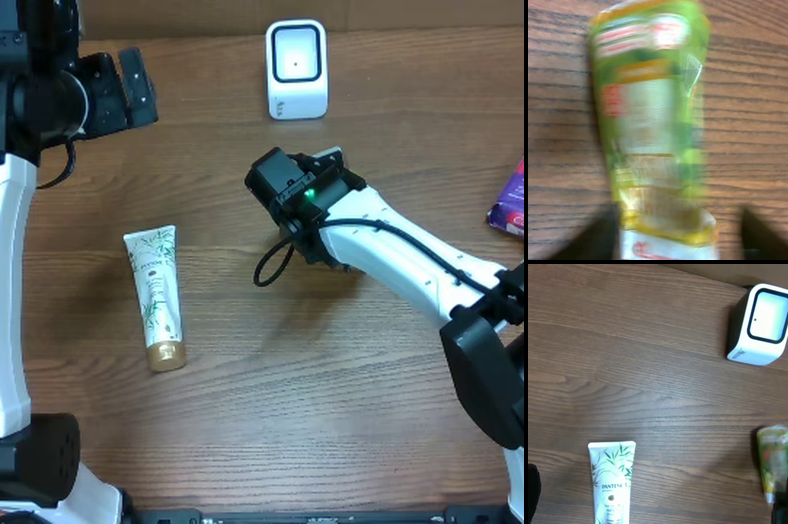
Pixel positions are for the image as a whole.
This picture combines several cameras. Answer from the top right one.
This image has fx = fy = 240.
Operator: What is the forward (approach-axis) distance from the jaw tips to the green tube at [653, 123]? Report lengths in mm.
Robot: 26
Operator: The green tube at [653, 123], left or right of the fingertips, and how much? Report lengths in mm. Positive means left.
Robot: 11
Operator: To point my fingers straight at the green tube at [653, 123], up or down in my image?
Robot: up
